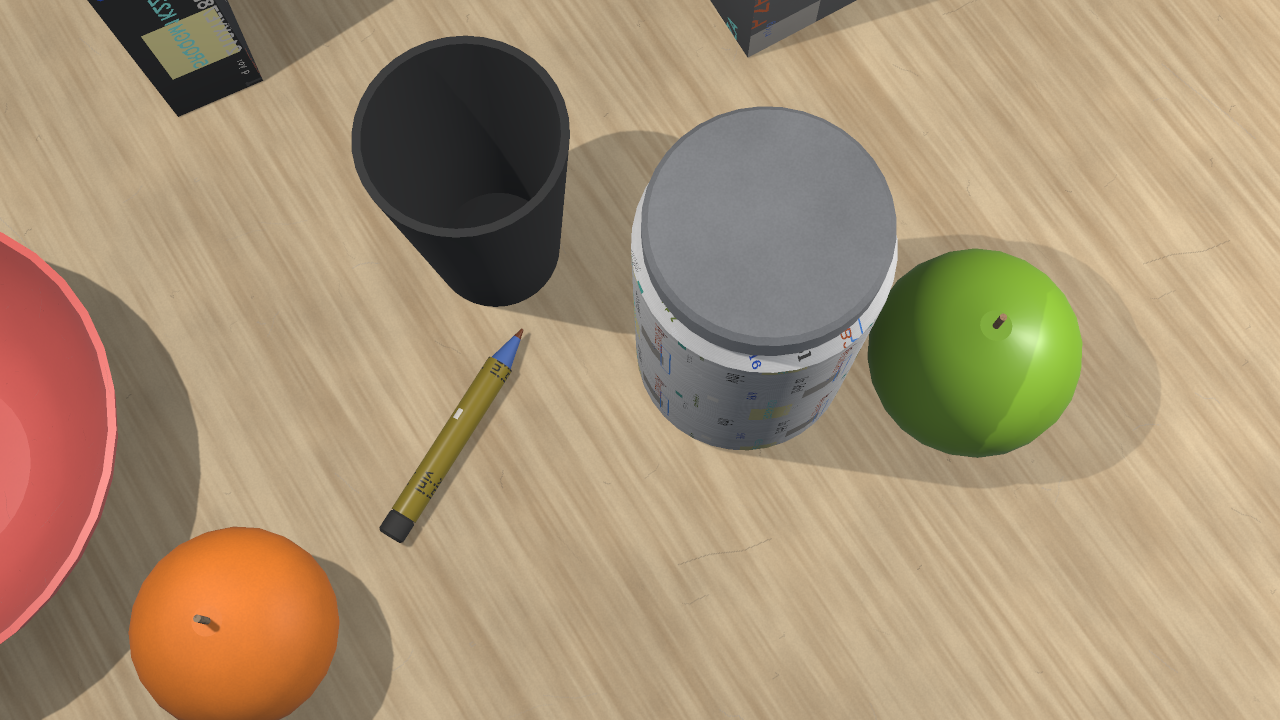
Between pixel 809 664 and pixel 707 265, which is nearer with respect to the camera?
pixel 707 265

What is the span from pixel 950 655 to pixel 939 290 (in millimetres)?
140

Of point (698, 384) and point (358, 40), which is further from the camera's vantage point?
point (358, 40)

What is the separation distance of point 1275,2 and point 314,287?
0.424 metres

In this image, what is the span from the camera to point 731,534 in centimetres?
52.5

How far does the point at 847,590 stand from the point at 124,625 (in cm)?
27.6

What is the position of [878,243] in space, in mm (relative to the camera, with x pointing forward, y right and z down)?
(403, 71, -34)

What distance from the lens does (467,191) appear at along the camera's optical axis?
55.1 centimetres

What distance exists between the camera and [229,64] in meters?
0.555

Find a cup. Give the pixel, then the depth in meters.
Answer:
(469,163), 0.533 meters

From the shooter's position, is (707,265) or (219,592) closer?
(707,265)

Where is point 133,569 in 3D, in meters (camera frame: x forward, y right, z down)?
(0.524, -0.195, 0.081)

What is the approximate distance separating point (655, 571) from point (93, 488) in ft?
0.696

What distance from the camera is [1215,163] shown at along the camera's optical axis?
56.3cm

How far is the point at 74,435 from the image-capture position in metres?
0.526

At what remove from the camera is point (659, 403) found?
0.520 metres

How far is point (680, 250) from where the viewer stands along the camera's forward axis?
403mm

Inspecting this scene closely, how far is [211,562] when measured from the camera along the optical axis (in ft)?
1.518
